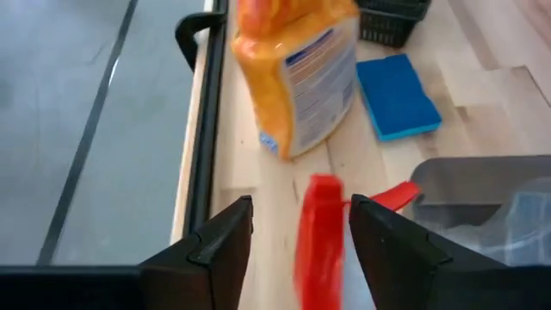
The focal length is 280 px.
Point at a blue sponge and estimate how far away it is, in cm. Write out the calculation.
Position in the image: (399, 104)
Endpoints: (365, 104), (421, 89)
Span in the image = sqrt((421 - 365)^2 + (104 - 89)^2) = 58 px
Actual span: about 6.4 cm
Depth = focal length * actual span / span in the image = 280 * 6.4 / 58 = 30.9 cm
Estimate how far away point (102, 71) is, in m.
1.84
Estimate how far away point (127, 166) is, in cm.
145.2
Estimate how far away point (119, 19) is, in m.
2.07
